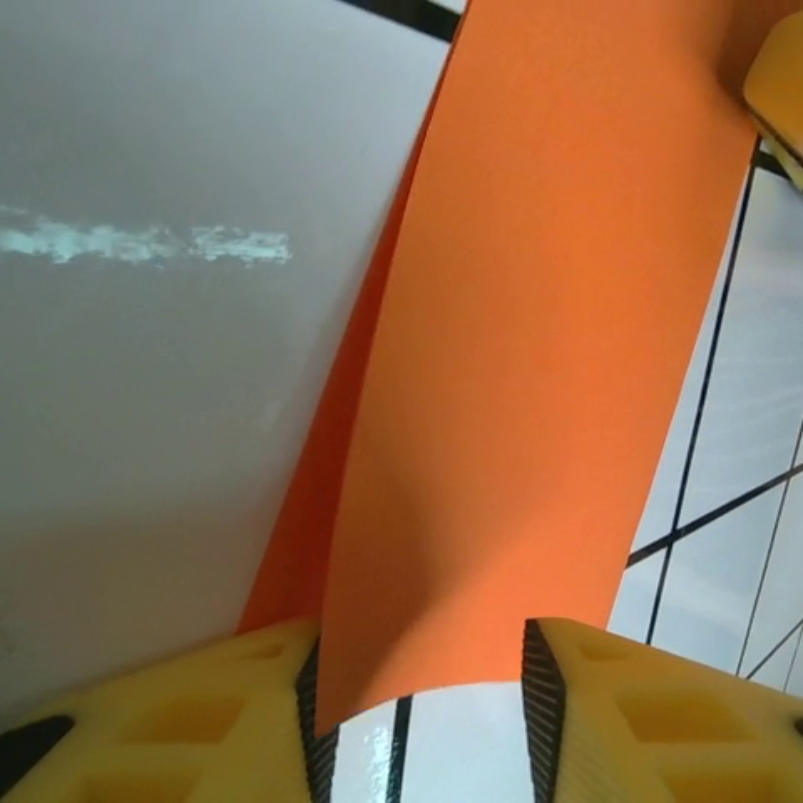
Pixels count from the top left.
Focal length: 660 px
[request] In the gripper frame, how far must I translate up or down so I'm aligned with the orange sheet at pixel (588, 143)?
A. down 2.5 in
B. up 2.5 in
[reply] B. up 2.5 in
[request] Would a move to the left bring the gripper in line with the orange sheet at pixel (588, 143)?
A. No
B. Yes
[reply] A. No
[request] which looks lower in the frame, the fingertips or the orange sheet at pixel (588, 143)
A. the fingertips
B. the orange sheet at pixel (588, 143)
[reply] A. the fingertips
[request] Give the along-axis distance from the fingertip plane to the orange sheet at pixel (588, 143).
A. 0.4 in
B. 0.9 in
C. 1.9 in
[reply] C. 1.9 in
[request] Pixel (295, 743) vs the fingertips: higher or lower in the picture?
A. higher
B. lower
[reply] B. lower
